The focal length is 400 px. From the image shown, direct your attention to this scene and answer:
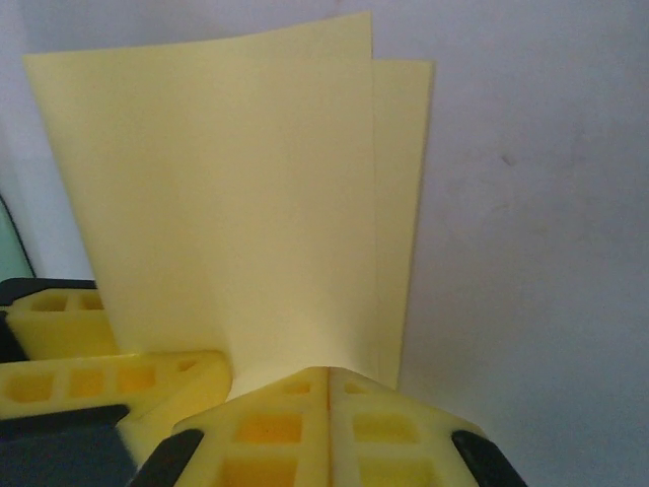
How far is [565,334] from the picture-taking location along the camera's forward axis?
0.063 metres

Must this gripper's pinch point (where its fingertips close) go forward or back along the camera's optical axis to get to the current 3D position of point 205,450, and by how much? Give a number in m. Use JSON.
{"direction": "back", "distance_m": 0.036}

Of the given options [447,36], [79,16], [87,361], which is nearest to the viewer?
[447,36]

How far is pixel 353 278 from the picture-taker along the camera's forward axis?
9.0 cm

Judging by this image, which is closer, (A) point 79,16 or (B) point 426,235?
(B) point 426,235

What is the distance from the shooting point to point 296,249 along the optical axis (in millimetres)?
100

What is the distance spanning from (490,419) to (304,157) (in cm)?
6.6

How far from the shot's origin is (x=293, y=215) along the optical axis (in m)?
0.096

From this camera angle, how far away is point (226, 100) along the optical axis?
96mm

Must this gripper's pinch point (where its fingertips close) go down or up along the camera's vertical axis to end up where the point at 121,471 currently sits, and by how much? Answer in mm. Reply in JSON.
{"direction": "down", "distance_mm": 20}

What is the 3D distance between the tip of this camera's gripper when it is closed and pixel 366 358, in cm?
1.1

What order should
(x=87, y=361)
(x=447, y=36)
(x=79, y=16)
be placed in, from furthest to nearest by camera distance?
(x=79, y=16) → (x=87, y=361) → (x=447, y=36)

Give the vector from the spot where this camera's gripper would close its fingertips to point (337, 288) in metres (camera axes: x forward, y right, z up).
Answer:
(0.001, 0.002, 0.023)

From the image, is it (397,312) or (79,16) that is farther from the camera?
(79,16)

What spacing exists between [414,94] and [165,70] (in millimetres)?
69

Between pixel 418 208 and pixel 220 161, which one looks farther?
pixel 220 161

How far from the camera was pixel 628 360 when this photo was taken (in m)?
0.058

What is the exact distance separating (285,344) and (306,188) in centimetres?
5.1

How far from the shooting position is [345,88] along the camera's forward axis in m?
0.075

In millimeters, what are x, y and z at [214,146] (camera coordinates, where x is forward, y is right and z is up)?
(103, -28, 25)

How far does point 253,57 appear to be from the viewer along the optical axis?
8.8cm

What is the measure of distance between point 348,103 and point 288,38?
19 mm

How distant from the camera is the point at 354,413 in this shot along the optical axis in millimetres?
70

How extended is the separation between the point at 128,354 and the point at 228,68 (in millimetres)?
87

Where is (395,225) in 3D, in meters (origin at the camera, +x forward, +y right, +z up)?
(0.078, 0.014, 0.003)

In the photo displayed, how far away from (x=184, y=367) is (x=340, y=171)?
0.248ft

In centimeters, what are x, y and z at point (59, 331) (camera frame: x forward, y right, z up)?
(11.9, -7.9, -2.6)
